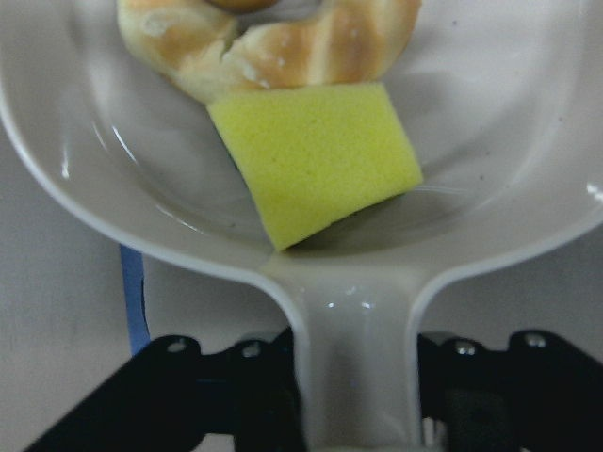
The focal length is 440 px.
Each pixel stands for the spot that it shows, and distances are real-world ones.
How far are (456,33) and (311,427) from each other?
0.16 metres

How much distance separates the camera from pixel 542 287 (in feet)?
0.67

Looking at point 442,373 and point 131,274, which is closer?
point 442,373

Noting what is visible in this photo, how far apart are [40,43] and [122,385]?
0.13 m

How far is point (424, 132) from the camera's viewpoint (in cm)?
17.7

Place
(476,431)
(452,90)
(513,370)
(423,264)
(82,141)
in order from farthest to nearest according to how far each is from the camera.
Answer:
(452,90), (82,141), (423,264), (513,370), (476,431)

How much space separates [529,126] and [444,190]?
0.04 m

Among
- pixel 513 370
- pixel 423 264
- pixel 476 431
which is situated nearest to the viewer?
pixel 476 431

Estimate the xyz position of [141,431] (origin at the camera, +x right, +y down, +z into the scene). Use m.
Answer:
(-0.034, 0.043, 0.090)

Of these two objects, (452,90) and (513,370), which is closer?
(513,370)

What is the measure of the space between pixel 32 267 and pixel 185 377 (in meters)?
0.14

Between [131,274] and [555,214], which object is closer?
[555,214]

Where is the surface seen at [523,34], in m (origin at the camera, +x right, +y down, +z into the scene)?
(0.089, -0.078, 0.177)

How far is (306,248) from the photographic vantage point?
0.532 feet

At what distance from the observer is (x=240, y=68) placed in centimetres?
14.6

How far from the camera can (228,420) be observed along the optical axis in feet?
0.36

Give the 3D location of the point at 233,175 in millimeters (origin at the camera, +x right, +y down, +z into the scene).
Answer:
(-29, -20, 172)

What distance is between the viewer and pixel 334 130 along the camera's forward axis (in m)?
0.14

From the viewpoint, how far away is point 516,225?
5.83 inches

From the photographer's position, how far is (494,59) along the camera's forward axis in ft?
0.58

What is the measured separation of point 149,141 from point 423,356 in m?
0.13

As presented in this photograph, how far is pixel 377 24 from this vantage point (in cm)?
15.0

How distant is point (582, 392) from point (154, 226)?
129mm
